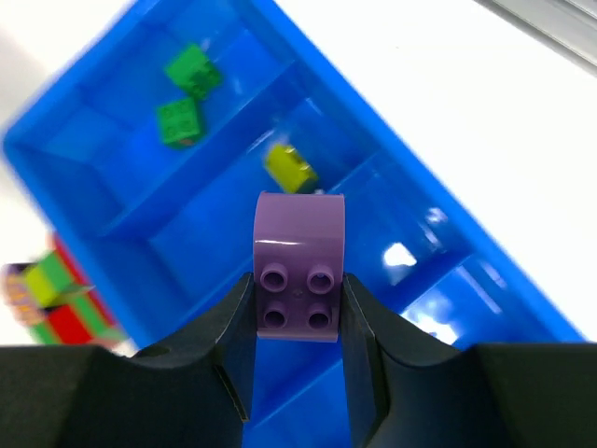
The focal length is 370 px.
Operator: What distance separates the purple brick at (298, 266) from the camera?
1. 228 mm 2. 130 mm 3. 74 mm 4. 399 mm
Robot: 2
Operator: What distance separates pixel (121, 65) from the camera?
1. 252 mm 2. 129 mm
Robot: 1
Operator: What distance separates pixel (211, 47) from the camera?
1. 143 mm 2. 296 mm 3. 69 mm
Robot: 2
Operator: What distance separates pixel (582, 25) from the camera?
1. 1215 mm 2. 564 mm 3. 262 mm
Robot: 3
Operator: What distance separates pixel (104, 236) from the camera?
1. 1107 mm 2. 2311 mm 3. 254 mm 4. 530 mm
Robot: 3
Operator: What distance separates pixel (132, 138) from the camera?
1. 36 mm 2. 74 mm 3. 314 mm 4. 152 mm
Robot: 3
